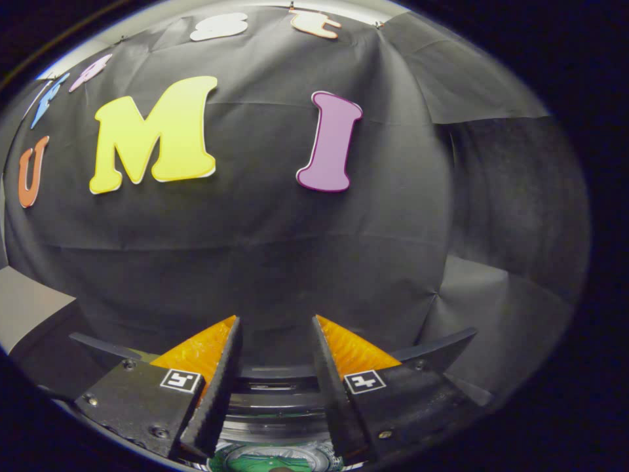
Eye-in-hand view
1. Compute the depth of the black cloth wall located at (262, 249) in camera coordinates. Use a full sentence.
The black cloth wall located at (262, 249) has a depth from the camera of 0.509 metres.
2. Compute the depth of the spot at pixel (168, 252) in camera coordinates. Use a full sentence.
The spot at pixel (168, 252) has a depth from the camera of 0.425 metres.
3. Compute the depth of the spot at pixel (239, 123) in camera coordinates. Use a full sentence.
The spot at pixel (239, 123) has a depth from the camera of 0.382 metres.
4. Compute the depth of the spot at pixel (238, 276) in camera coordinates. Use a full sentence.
The spot at pixel (238, 276) has a depth from the camera of 0.511 metres.
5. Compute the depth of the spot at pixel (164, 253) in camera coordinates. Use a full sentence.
The spot at pixel (164, 253) has a depth from the camera of 0.422 metres.
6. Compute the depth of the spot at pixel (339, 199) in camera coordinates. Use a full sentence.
The spot at pixel (339, 199) has a depth from the camera of 0.537 metres.
